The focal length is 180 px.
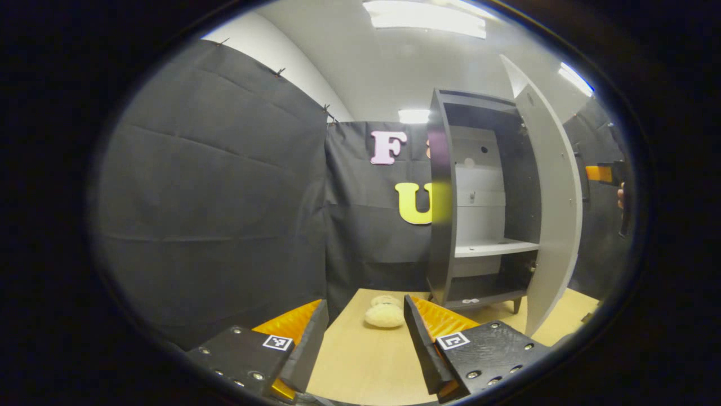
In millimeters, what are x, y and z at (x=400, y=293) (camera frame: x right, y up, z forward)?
(236, -578, 926)

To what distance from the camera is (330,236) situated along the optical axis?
49.60 inches

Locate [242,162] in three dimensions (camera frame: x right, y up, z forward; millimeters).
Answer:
(-567, 241, 711)

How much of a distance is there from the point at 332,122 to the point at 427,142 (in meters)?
0.938

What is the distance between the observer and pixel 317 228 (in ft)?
4.003

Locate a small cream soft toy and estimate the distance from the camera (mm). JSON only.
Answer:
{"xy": [385, 314], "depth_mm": 571}

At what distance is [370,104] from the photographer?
8.357 ft

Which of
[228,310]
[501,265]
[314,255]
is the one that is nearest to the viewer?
[228,310]

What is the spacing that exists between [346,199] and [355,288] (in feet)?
2.433

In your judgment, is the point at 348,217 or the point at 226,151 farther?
the point at 348,217

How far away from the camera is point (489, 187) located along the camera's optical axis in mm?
750

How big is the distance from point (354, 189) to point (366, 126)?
0.689 m

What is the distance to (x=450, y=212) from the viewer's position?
53.0cm

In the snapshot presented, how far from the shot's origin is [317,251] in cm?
116.7

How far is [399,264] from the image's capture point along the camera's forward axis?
118.1 cm

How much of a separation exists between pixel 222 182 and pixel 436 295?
1.027m

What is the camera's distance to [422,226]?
1.230 metres

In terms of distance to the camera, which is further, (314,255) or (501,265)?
(314,255)

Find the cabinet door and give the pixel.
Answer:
(555, 208)

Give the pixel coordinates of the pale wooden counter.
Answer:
(360, 366)

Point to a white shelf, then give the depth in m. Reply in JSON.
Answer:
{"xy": [493, 248], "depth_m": 0.516}
